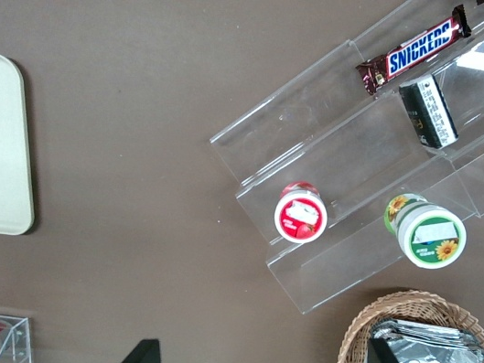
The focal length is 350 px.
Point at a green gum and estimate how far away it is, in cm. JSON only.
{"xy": [428, 236], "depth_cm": 30.5}
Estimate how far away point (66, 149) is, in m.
0.53
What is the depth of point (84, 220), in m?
0.56
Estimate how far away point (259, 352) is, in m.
0.61
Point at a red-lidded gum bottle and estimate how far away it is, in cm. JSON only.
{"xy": [299, 213], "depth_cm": 36.7}
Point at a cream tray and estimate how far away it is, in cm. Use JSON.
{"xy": [7, 147], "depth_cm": 52.5}
